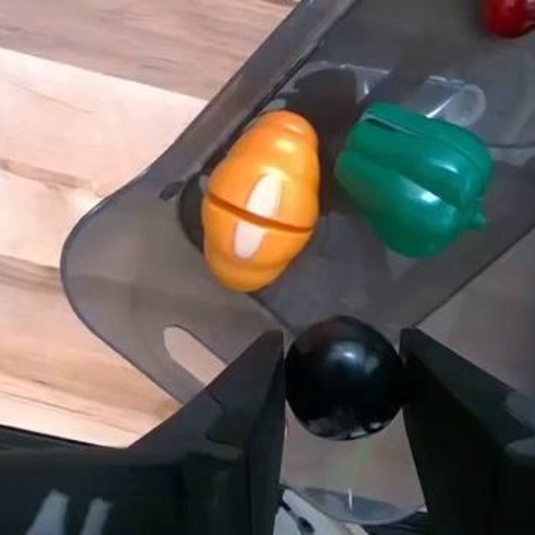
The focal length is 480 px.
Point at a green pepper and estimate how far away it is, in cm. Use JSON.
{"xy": [413, 164], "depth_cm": 16.0}
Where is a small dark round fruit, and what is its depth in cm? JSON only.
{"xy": [344, 361], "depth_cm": 9.1}
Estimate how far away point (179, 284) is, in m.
0.222
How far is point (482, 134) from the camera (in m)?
0.199
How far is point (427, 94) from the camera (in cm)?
19.4
